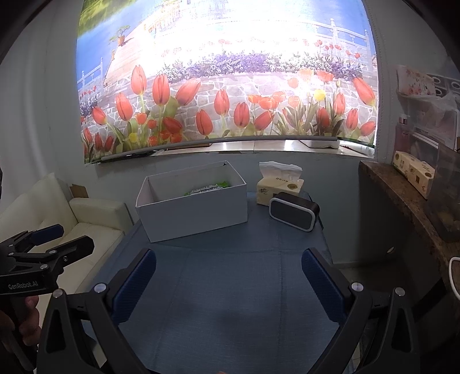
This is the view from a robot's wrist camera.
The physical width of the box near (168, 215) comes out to 280 millimetres.
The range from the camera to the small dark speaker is 431 millimetres.
